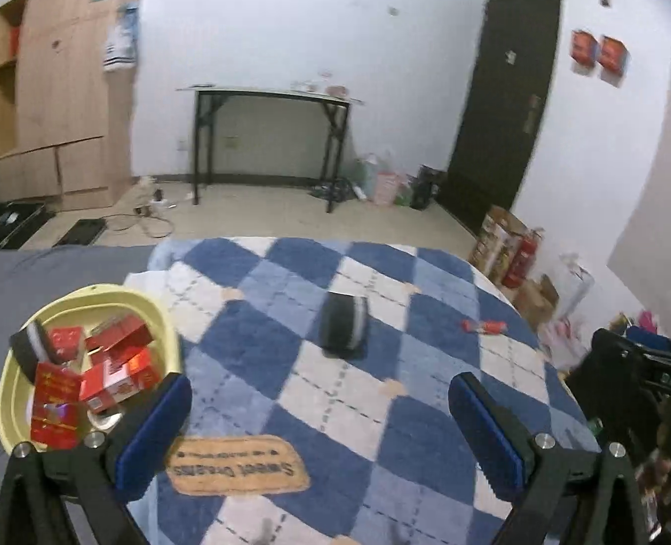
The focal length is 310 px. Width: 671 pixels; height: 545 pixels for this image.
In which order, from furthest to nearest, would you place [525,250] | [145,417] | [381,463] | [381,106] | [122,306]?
[381,106] > [525,250] > [122,306] > [381,463] > [145,417]

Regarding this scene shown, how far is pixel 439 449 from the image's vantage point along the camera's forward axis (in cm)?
28.2

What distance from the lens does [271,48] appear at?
1452 millimetres

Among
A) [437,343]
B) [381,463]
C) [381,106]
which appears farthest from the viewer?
[381,106]

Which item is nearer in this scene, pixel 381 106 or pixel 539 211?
pixel 539 211

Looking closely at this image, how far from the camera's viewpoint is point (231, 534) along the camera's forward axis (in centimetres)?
17.8

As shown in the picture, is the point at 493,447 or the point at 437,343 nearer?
the point at 493,447

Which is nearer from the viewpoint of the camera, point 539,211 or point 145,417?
point 145,417

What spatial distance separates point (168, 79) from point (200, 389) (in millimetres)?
1923

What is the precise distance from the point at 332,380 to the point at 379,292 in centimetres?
17.7

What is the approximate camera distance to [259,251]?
0.49m

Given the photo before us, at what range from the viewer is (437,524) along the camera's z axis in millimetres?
210

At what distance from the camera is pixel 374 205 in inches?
79.60

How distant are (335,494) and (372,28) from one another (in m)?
2.19

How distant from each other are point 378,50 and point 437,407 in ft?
6.72

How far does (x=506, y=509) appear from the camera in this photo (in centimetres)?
22.0

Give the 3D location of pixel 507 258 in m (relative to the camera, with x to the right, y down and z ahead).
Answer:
(0.846, -0.079, 1.335)

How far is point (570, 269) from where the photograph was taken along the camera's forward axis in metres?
1.13

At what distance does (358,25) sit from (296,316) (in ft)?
6.38

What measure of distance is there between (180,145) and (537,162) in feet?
7.11

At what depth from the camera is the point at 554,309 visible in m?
1.16

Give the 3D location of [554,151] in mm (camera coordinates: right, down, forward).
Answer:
(1198, -668, 1254)

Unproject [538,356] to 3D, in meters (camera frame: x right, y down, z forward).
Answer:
(0.346, 0.136, 0.420)
